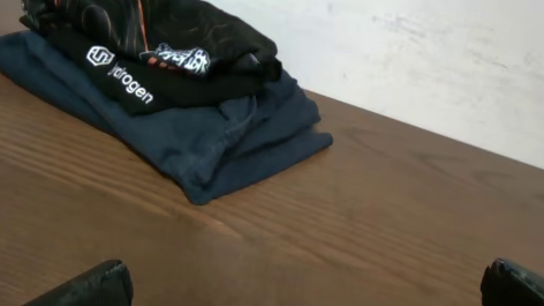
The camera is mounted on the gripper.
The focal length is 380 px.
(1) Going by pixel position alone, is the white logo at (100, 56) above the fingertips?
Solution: Yes.
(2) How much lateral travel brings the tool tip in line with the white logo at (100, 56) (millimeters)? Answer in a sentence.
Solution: Seen from the wrist camera, the white logo at (100, 56) is offset from the fingertips by 192mm to the left.
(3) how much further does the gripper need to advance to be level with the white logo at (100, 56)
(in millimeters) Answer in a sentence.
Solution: Along the tool axis, the white logo at (100, 56) sits beyond the tool tip by 272mm.
